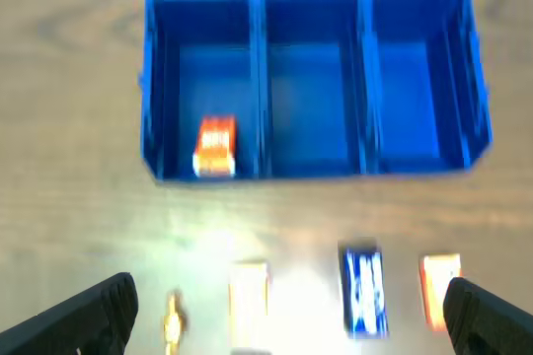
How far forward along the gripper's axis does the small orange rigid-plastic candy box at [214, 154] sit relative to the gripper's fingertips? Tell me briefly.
186 mm from the fingertips.

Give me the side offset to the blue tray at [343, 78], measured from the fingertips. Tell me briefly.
About 46 mm to the right, I think.

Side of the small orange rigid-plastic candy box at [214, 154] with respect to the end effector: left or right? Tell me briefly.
I'm going with left.

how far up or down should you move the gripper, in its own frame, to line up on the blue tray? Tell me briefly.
I'd say 18 mm up.

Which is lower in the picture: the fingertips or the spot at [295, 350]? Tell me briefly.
In the picture, the spot at [295, 350] appears lower than the fingertips.

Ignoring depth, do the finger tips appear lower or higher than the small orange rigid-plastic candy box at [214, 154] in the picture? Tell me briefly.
In the picture, the finger tips appear lower than the small orange rigid-plastic candy box at [214, 154].

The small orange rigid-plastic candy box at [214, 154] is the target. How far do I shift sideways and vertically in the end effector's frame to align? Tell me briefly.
Shift 72 mm to the left and 32 mm down.

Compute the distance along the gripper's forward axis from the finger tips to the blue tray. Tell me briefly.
281 mm from the fingertips.

